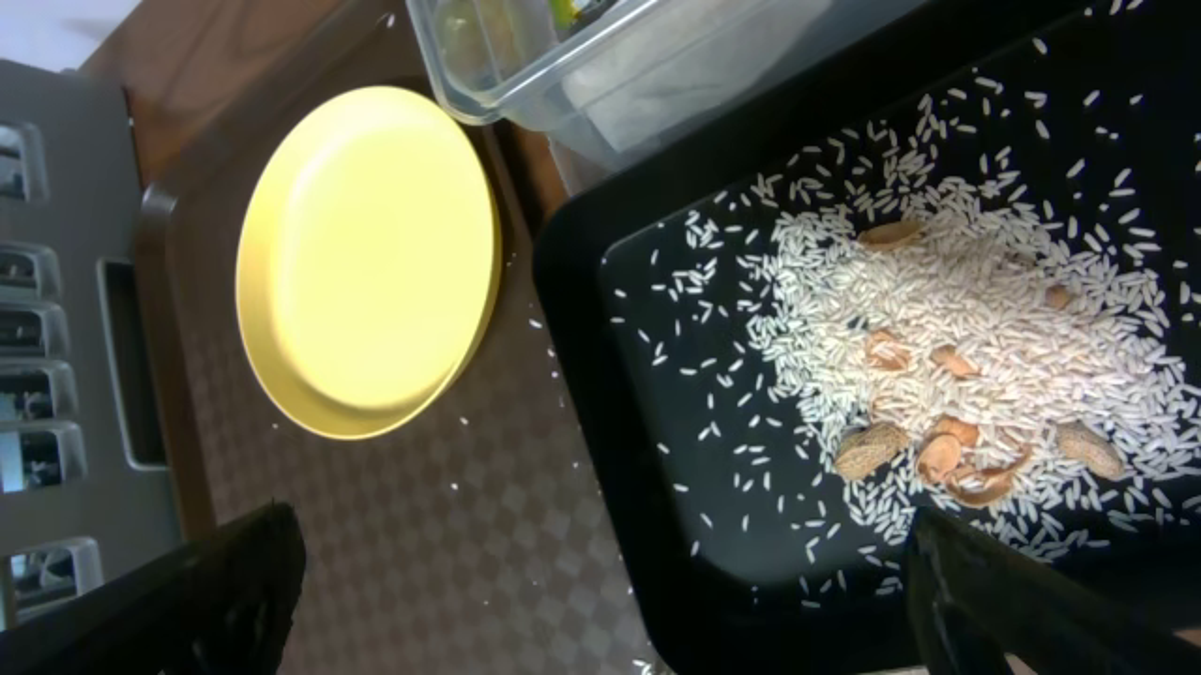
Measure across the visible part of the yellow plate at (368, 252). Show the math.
Actual span ≈ 18.1 cm
Opposite edges: (367, 89), (367, 435)
Span in the image = 435 − 89 = 346 px
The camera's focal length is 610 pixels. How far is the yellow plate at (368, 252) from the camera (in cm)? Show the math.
Distance from the camera = focal length × actual span ÷ span in the image = 610 × 18.1 ÷ 346 = 31.9 cm
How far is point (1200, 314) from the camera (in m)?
0.18
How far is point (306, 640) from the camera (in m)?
0.34
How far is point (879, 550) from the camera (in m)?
0.22
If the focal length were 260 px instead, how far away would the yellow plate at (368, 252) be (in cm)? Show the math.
Distance from the camera = focal length × actual span ÷ span in the image = 260 × 18.1 ÷ 346 = 13.6 cm
